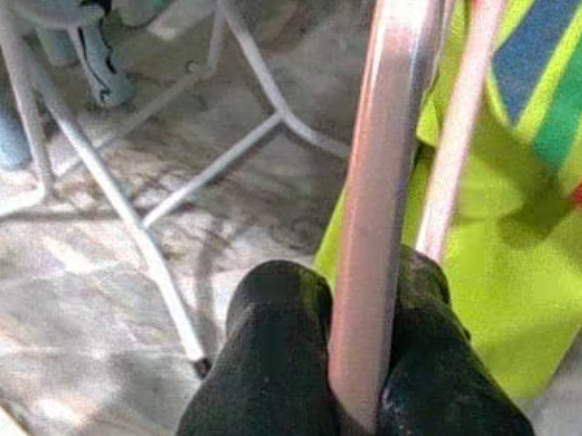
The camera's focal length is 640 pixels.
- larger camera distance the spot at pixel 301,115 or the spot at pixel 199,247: The spot at pixel 301,115
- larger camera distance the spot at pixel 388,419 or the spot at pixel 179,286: The spot at pixel 179,286
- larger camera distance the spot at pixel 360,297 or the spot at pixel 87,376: The spot at pixel 87,376
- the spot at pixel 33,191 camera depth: 1091 millimetres
